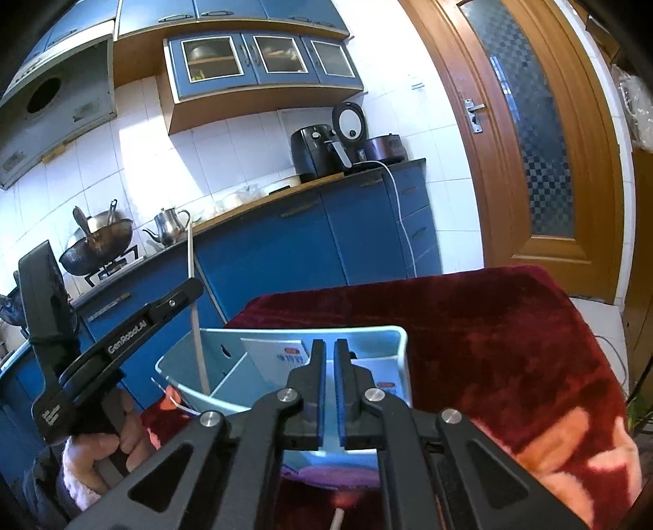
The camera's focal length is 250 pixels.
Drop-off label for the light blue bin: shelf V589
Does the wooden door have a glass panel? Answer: Yes, a patterned glass panel.
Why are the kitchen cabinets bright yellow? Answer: The kitchen cabinets are blue, not yellow.
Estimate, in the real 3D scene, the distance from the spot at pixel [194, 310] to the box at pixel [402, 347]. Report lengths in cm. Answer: 18.0 centimeters
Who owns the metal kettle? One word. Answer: Unknown
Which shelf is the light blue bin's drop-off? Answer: Shelf V589
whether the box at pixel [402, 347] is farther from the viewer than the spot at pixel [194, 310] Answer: no
